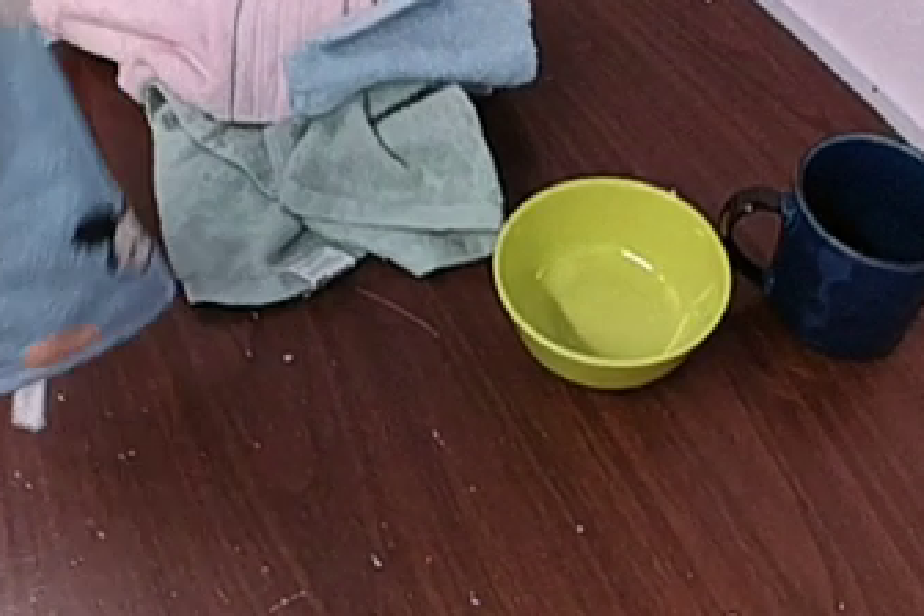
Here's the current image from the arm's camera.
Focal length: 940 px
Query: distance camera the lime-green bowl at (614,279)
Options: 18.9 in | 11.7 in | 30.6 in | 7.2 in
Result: 18.9 in
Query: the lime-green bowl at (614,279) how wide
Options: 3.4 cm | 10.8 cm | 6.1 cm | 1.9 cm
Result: 10.8 cm
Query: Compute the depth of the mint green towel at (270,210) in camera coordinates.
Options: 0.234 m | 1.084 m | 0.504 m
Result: 0.504 m
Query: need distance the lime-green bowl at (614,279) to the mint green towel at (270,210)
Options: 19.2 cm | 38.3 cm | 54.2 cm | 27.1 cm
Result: 19.2 cm
